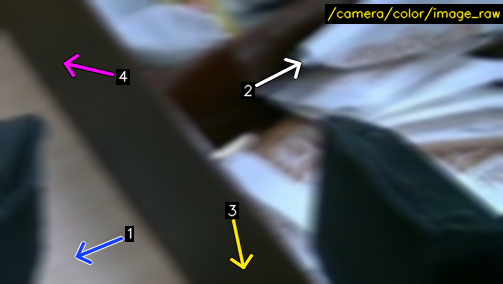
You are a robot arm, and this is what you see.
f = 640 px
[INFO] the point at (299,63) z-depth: 0.188 metres
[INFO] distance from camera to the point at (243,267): 0.153 metres
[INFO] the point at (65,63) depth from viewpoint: 0.178 metres
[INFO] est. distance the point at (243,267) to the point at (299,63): 0.065 metres
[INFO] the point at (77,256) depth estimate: 0.183 metres
